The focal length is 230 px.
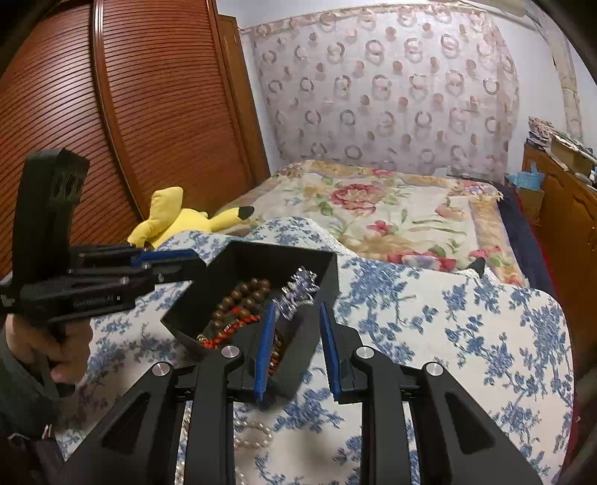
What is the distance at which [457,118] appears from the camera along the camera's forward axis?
4.075 ft

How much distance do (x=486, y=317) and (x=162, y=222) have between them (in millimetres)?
766

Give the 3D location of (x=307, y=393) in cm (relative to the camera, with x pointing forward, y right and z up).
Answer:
(16.4, 0.9, -11.6)

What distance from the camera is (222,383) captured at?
60mm

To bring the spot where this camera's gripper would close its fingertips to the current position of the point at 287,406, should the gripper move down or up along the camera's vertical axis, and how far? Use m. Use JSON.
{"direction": "down", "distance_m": 0.089}

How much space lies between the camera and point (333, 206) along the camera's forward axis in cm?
98.0

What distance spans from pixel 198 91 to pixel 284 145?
134.1 cm

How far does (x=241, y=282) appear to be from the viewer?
281 millimetres

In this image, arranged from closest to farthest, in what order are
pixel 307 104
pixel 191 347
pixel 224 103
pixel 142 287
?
1. pixel 142 287
2. pixel 191 347
3. pixel 224 103
4. pixel 307 104

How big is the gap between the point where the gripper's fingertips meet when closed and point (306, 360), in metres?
0.07

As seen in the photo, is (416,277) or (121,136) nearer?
(416,277)

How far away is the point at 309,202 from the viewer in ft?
3.40

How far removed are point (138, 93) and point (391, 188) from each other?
1.25 meters

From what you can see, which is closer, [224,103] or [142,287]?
[142,287]

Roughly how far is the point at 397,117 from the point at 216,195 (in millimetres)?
1510

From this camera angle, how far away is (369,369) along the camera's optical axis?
0.222 ft

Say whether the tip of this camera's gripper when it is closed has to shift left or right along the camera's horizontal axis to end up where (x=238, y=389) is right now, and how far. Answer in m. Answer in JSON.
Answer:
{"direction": "left", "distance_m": 0.019}

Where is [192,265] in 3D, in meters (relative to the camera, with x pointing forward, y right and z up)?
(0.162, -0.079, -0.010)

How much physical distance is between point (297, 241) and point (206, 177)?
2.189 feet

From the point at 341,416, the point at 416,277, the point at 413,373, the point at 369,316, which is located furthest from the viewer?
the point at 416,277

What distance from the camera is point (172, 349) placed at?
218 millimetres

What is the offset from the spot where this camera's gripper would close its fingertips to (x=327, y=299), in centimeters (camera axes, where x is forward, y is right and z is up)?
(7.3, 2.6, -0.6)

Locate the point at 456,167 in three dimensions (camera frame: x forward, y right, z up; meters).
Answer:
(1.484, 1.333, 0.706)

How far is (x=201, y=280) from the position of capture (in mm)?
224

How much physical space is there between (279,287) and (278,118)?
214.8 centimetres

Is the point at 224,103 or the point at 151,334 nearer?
the point at 151,334

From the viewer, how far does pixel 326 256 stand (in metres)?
0.21
